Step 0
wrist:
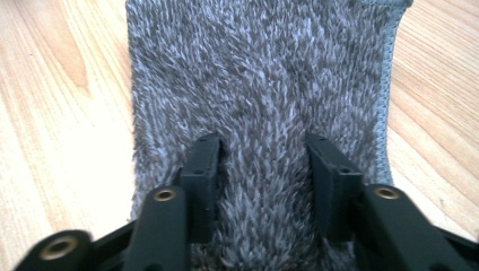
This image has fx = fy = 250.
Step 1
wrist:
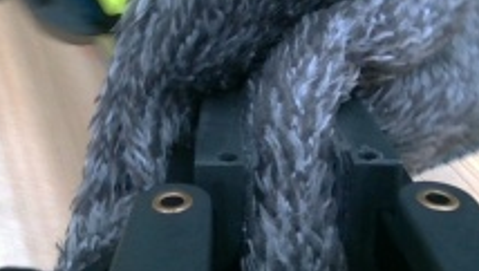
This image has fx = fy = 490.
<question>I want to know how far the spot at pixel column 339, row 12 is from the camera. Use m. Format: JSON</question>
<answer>{"result_m": 0.083}</answer>
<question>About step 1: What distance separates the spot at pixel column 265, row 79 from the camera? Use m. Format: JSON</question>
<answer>{"result_m": 0.085}</answer>
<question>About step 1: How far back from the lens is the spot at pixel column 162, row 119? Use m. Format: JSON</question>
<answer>{"result_m": 0.083}</answer>
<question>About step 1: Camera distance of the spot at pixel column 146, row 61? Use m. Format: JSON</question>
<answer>{"result_m": 0.079}</answer>
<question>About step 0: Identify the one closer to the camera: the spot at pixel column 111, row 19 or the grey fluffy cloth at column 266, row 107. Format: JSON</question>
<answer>{"result": "grey fluffy cloth at column 266, row 107"}</answer>
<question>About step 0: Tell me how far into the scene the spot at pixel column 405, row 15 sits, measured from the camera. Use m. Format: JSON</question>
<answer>{"result_m": 0.163}</answer>
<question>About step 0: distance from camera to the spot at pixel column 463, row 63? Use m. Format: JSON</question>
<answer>{"result_m": 0.144}</answer>
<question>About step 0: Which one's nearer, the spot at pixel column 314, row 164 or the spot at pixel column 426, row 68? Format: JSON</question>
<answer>{"result": "spot at pixel column 314, row 164"}</answer>
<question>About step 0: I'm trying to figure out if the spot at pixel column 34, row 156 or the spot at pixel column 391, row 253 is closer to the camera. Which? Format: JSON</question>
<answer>{"result": "spot at pixel column 391, row 253"}</answer>
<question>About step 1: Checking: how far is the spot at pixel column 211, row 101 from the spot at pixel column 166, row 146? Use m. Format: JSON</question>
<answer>{"result_m": 0.011}</answer>
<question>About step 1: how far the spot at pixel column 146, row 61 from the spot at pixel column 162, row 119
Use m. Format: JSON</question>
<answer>{"result_m": 0.010}</answer>
